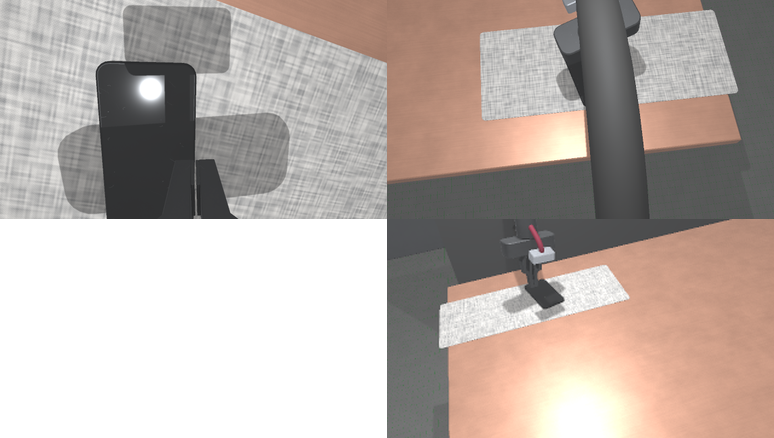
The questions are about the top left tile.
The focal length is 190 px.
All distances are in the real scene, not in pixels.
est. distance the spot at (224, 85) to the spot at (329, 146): 4.8in.
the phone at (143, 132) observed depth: 5.6in.
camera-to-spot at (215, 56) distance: 5.8in.
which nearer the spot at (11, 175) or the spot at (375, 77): The spot at (11, 175).
